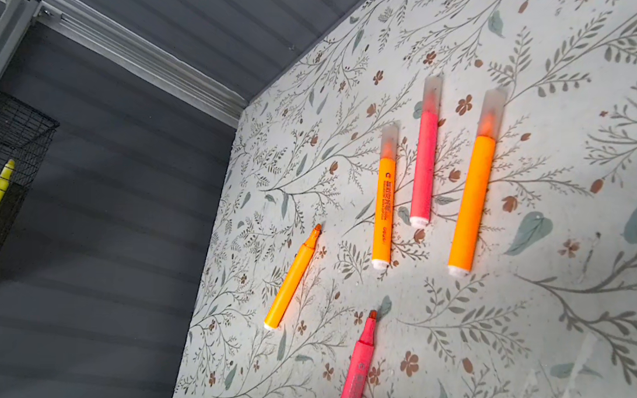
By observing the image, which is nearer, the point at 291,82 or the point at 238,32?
the point at 291,82

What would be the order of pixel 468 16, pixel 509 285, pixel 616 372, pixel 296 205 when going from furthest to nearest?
pixel 296 205, pixel 468 16, pixel 509 285, pixel 616 372

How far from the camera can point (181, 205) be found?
0.735 m

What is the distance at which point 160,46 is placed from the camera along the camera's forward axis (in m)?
0.753

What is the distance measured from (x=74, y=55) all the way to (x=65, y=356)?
46.0cm

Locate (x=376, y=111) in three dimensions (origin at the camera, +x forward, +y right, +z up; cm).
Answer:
(42.7, 6.4, 8.9)

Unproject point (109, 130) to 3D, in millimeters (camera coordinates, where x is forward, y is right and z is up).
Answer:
(696, -357, 109)

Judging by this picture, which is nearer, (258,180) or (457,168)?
(457,168)

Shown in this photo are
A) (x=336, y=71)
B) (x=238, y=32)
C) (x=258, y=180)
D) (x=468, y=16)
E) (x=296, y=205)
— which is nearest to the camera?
(x=468, y=16)

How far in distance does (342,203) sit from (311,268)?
0.244 feet

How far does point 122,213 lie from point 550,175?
2.105ft

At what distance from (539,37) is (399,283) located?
0.207 m

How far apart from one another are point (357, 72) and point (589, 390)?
0.390m

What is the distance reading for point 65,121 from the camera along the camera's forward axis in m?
0.658

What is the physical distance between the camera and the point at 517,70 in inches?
11.65

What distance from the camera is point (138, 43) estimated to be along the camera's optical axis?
73.9 cm

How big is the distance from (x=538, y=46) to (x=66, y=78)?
27.68 inches

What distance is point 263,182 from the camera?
0.599 meters

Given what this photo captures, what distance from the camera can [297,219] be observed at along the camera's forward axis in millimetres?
483

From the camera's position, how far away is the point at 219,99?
819mm

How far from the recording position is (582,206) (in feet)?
0.735

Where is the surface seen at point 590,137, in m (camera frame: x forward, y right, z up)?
(0.234, 0.168, 0.036)

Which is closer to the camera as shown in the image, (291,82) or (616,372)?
(616,372)
